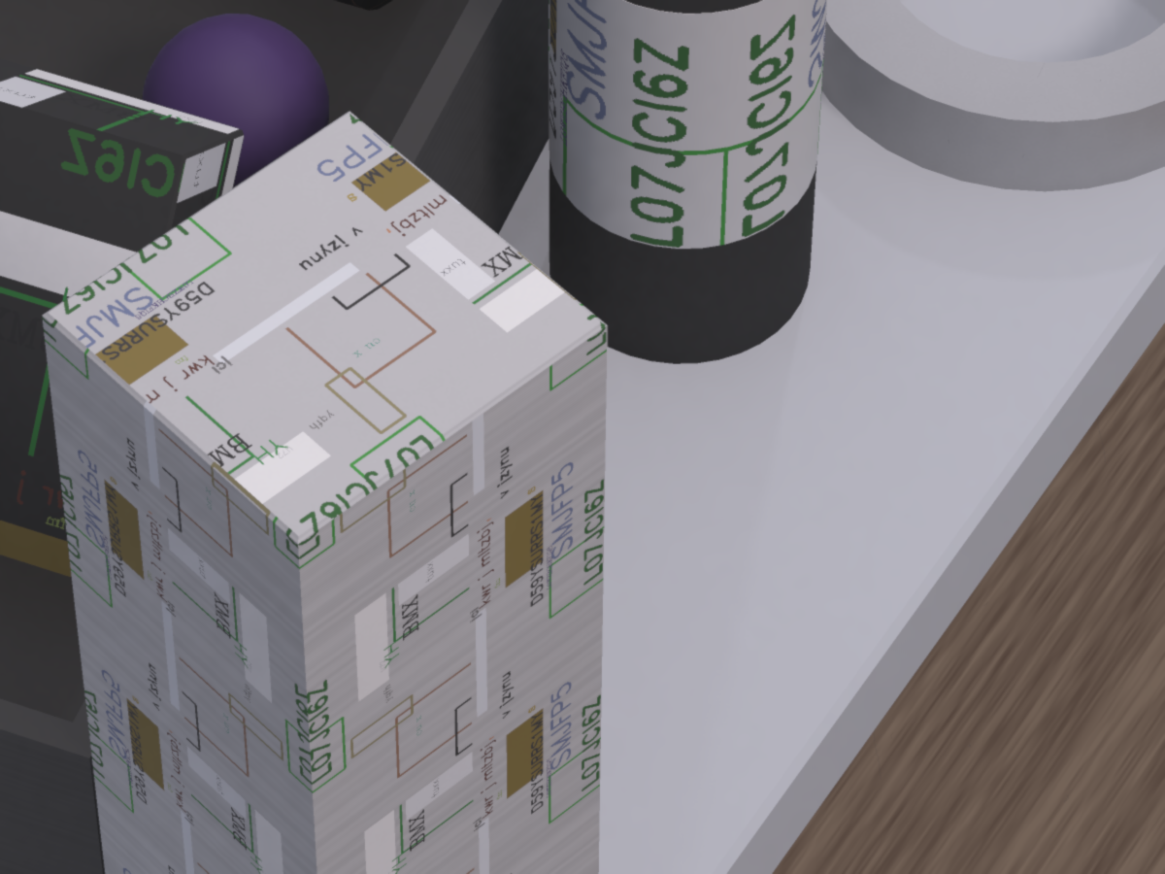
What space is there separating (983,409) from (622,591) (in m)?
0.096

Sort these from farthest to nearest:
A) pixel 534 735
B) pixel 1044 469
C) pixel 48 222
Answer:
pixel 1044 469, pixel 48 222, pixel 534 735

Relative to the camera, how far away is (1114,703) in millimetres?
2003

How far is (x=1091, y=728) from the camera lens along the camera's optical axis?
199.5cm

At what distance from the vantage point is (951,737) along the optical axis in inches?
78.44

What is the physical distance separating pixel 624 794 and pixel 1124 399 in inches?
39.16

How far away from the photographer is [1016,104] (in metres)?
1.218

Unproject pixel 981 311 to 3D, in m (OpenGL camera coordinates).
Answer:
(0.091, 0.029, -1.211)

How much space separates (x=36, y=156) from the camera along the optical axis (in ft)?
3.651

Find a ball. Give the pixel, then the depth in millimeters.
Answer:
(244, 84), 1195 millimeters

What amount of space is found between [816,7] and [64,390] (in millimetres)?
250

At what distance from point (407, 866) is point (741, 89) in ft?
0.693

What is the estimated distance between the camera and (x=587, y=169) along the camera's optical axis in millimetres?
1162

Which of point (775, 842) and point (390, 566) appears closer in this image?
point (390, 566)

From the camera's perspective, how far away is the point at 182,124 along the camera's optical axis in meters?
1.130

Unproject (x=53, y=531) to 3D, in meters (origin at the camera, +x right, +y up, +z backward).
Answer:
(-0.112, -0.020, -1.129)

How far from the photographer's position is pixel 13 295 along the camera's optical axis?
1121mm

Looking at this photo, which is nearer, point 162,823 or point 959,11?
point 162,823
